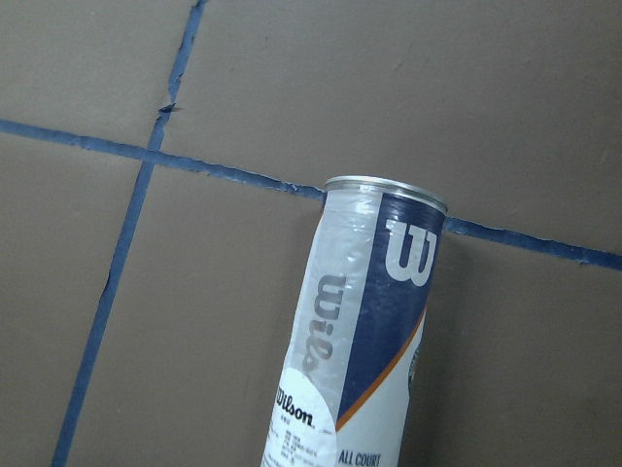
Operator: Which is nearer to the camera, would you say: the point at (264,33) or the point at (525,353)?
Robot: point at (525,353)
Operator: I want to know how far the point at (102,146) is from the camera. (in millimeters) Leave out the unit.
Robot: 344
Operator: How far away from the viewer does the point at (4,387) sit in millimeters? Leave out the unit.
Robot: 322
Operator: I'm wondering how far the point at (436,403) is from the point at (102,146). (in millimeters) Leave out the unit.
Robot: 302
Operator: What's the length of the vector from the point at (264,33) to the point at (133,262) in millimeters? Leave out the unit.
Robot: 198
Operator: Who's closer to the camera, the point at (177,119) or the point at (436,403)?
Robot: point at (436,403)
Operator: Give me the range from the camera to the point at (133,262). (in millimeters) Leave out the unit.
Robot: 327
